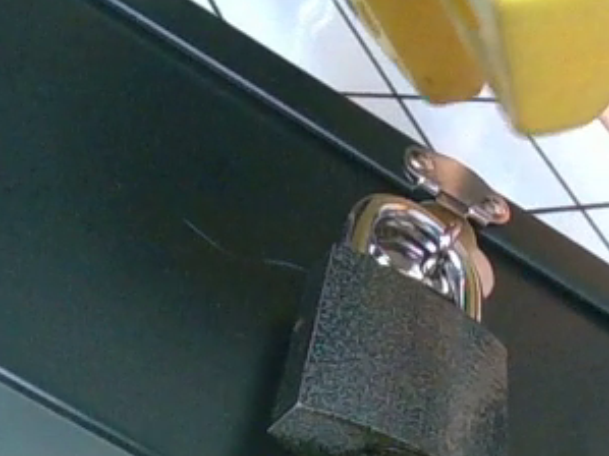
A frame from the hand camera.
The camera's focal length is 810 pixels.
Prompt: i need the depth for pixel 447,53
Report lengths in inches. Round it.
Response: It's roughly 8in from the lens.

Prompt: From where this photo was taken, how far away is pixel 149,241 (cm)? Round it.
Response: 12cm, roughly.

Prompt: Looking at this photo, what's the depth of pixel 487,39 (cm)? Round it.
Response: Estimated at 12cm.

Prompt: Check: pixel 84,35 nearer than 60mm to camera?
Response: no

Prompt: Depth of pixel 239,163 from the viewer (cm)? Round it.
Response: 14cm or so.

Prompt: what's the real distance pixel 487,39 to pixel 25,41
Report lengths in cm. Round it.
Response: Approximately 7cm.

